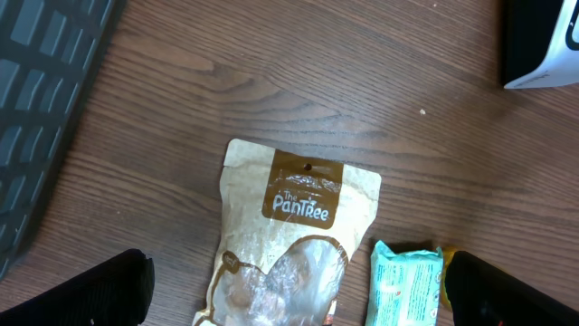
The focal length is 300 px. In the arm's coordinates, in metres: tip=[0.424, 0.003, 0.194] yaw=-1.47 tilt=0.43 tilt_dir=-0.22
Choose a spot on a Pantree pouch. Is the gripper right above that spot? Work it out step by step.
Pantree pouch: pixel (300, 200)
Spot straight below the gripper: (261, 191)
Gap right in the image ≈ 0.035 m
Gap up in the image ≈ -0.009 m
Image right, in the arm's axes = (cos(yaw), sin(yaw)) = (cos(-1.47), sin(-1.47)) = (0.101, -0.995)
Image up, in the arm's axes = (-sin(yaw), cos(yaw)) = (0.995, 0.101)
Move = gap right · image right + gap up · image up = 0.035 · (0.101, -0.995) + (-0.009) · (0.995, 0.101) = (-0.005, -0.036) m
Goal = tip + move = (0.424, 0.003) + (-0.005, -0.036) = (0.419, -0.033) m
Distance to move = √((-0.005)² + (-0.036)²) = 0.036 m
Lined up (within 0.02 m)? 0.036 ≥ 0.02, so no
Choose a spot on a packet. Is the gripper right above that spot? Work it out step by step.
Packet: pixel (407, 273)
Spot straight below the gripper: (261, 191)
Gap right in the image ≈ 0.143 m
Gap up in the image ≈ -0.082 m
Image right, in the arm's axes = (cos(yaw), sin(yaw)) = (cos(-1.47), sin(-1.47)) = (0.101, -0.995)
Image up, in the arm's axes = (-sin(yaw), cos(yaw)) = (0.995, 0.101)
Move = gap right · image right + gap up · image up = 0.143 · (0.101, -0.995) + (-0.082) · (0.995, 0.101) = (-0.067, -0.151) m
Goal = tip + move = (0.424, 0.003) + (-0.067, -0.151) = (0.357, -0.148) m
Distance to move = √((-0.067)² + (-0.151)²) = 0.165 m
Lined up (within 0.02 m)? 0.165 ≥ 0.02, so no
